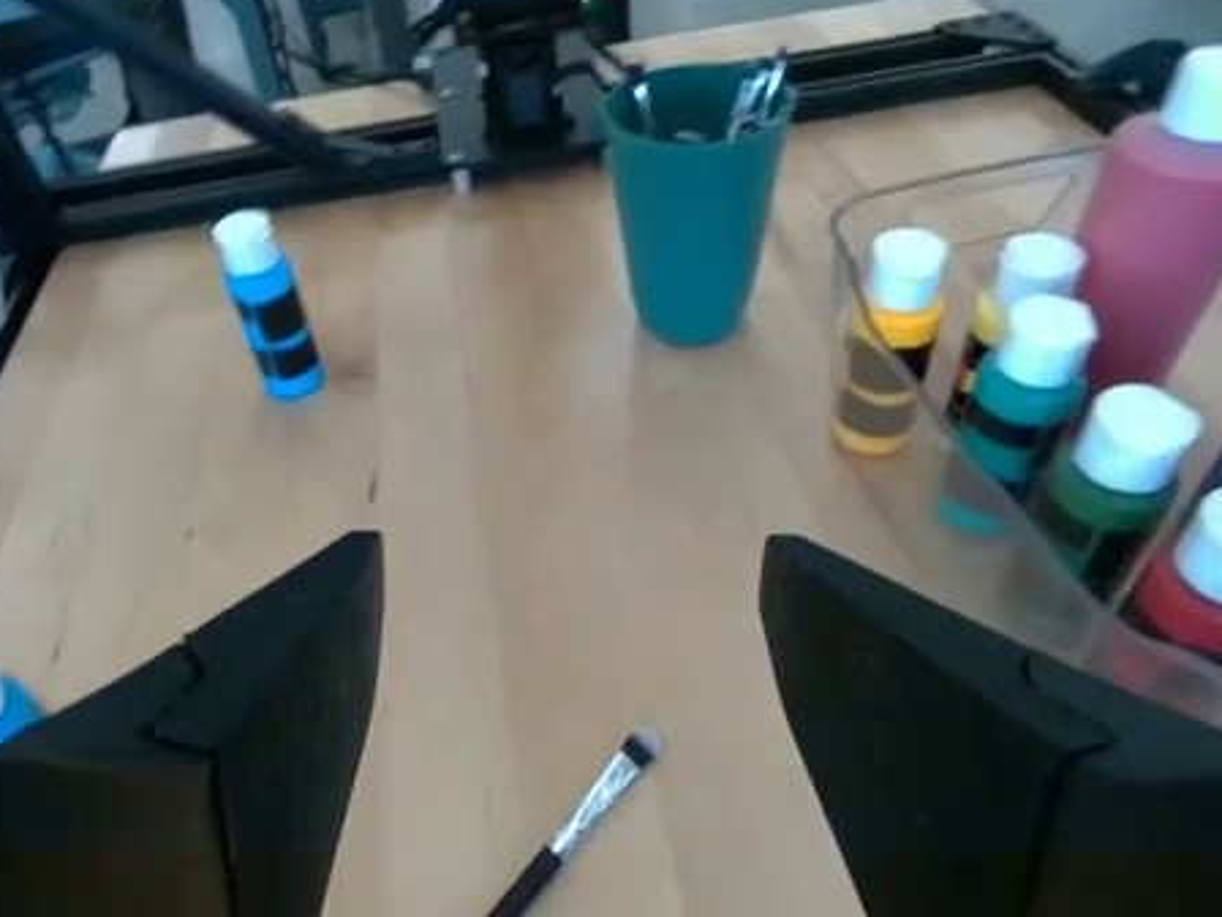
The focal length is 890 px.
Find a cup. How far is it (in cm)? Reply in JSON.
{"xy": [695, 180], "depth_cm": 39.1}
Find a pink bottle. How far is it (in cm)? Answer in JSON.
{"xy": [1196, 153], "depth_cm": 29.0}
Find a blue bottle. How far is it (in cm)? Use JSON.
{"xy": [259, 268], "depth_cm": 42.4}
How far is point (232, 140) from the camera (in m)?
0.72
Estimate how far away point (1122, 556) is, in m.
0.28
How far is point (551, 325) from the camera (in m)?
0.50
